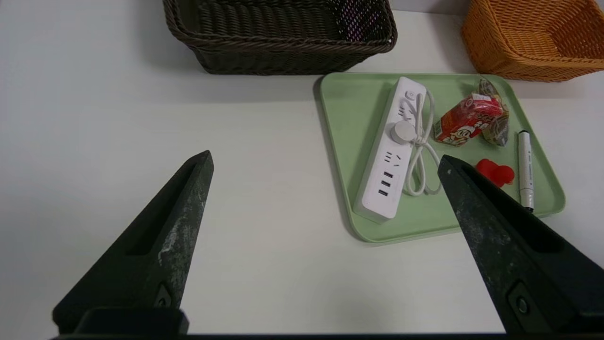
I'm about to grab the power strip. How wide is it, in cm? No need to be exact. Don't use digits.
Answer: five centimetres
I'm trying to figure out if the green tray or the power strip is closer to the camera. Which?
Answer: the power strip
